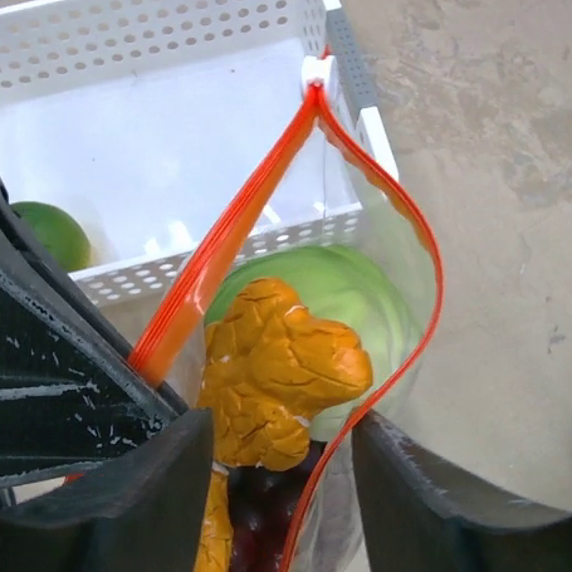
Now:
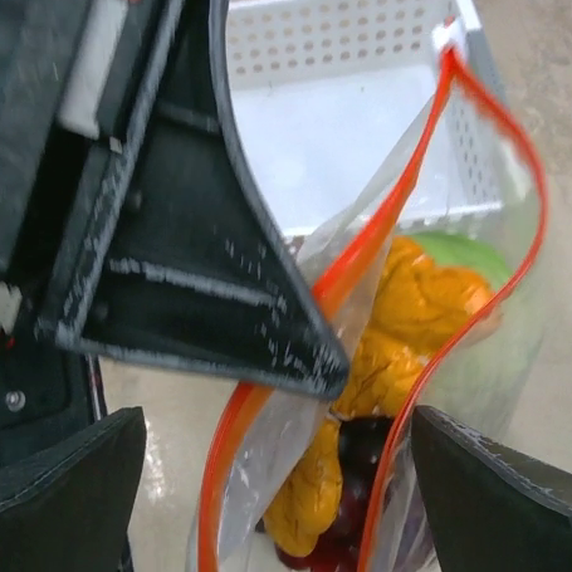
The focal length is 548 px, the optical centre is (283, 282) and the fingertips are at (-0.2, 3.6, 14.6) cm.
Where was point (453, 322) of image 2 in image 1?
[325, 386]
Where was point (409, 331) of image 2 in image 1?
[283, 390]
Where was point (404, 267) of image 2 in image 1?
[276, 318]
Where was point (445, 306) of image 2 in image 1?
[316, 368]
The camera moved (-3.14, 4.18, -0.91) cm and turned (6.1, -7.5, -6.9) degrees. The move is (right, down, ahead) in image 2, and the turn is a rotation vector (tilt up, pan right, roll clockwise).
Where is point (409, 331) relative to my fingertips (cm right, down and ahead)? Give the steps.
Match in image 1: (283, 390)
Lens distortion: small
Corrected for the turn = (283, 390) rotated by (-6.1, 7.5, 6.9) degrees = (339, 457)
Shift in y = 457 - 331 = 126 px
Pixels from centre = 457 - 282 = 175 px
Depth = (focal length * move down - pixels from centre * move ahead) / shift = (548 * 4.18 - 175 * (-0.91)) / 126 = (2290.64 - (-159.25)) / 126 = 2449.89 / 126 = 19.4 cm
Right of the camera = (x - centre x) * depth / focal length = (409 - 283) * 19.4 / 548 = 4.5 cm
Down from the camera = (y - centre y) * depth / focal length = (331 - 282) * 19.4 / 548 = 1.7 cm
From the fingertips = (right, down, depth) - fingertips = (4.5, 1.7, 19.4) - (-0.2, 3.6, 14.6) = (4.7, -1.9, 4.8) cm
If I closed now, would that point be between the fingertips? no
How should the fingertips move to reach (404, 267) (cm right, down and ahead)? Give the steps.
Match in image 1: (276, 318)
Lens distortion: small
Corrected for the turn = (276, 318) rotated by (-6.1, 7.5, 6.9) degrees = (340, 381)
Shift in y = 381 - 267 = 114 px
Pixels from centre = 381 - 282 = 99 px
Depth = (focal length * move down - pixels from centre * move ahead) / shift = (548 * 4.18 - 99 * (-0.91)) / 114 = (2290.64 - (-90.09)) / 114 = 2380.73 / 114 = 20.9 cm
Right of the camera = (x - centre x) * depth / focal length = (404 - 283) * 20.9 / 548 = 4.6 cm
Down from the camera = (y - centre y) * depth / focal length = (267 - 282) * 20.9 / 548 = -0.6 cm
From the fingertips = (right, down, depth) - fingertips = (4.6, -0.6, 20.9) - (-0.2, 3.6, 14.6) = (4.8, -4.2, 6.3) cm
If I closed now, would that point be between the fingertips? no
